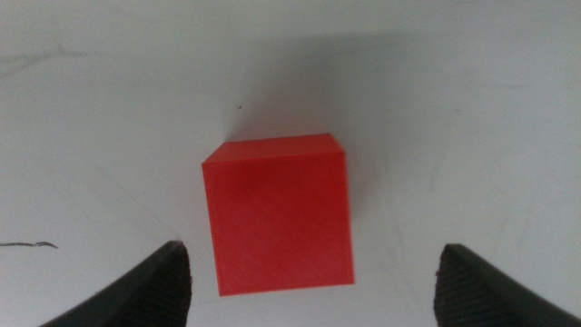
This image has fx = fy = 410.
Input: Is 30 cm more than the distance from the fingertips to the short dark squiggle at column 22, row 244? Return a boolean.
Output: true
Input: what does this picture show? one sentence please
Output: a red cube sits on a pale, marked-up surface, with two dark gripper fingers poking in at the bottom corners.
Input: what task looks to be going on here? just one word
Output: grasping
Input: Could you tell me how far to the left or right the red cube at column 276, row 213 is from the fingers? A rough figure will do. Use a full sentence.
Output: The lateral shift required before the jaws line up with the red cube at column 276, row 213 is 1 cm to the left.
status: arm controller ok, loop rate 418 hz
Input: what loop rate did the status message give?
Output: 418 hz
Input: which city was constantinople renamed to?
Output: constantinople is now called istanbul.
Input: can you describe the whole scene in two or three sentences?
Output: a plain red cube rests on a light grey surface with a few dark marks and faint scuffs on it. a soft shadow falls behind the cube. two blurry dark fingertips show at the bottom left and bottom right.
